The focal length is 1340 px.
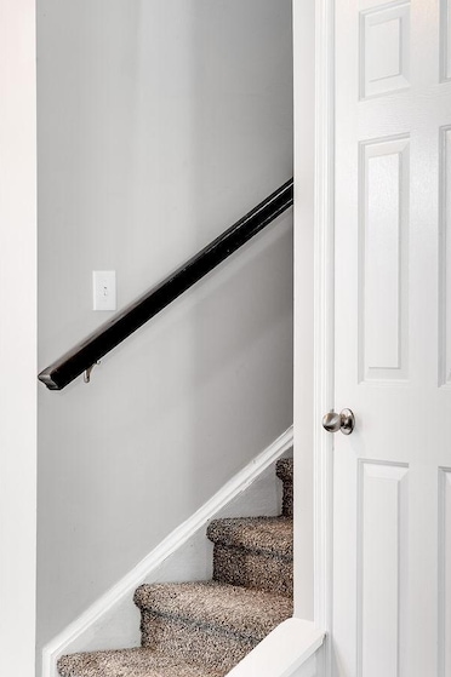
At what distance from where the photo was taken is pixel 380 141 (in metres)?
3.15

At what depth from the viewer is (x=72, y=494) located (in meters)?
4.03

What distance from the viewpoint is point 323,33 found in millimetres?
3318

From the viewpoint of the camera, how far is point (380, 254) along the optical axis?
10.3ft

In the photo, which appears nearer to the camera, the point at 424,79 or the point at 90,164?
the point at 424,79

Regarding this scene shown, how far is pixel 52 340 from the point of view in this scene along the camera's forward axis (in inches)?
158

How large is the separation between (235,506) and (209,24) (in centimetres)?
155

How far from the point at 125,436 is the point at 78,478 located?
21 centimetres

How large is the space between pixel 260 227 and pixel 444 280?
1.38m

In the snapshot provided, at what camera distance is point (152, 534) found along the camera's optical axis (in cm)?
418

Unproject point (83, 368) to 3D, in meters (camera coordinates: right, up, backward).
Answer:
(-0.42, -0.09, -3.92)

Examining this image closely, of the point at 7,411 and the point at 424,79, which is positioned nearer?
the point at 424,79

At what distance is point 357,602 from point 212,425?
121cm

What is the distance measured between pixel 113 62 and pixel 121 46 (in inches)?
2.4

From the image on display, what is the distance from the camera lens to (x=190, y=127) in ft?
14.1

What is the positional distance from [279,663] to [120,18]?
2.06 meters

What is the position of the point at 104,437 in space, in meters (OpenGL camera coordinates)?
(-0.37, -0.31, -4.09)

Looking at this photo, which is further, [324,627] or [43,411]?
[43,411]

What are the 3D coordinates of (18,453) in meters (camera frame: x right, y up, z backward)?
(-0.63, -0.35, -4.07)

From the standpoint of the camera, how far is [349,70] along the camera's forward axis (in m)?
3.25

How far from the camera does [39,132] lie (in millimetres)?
3998
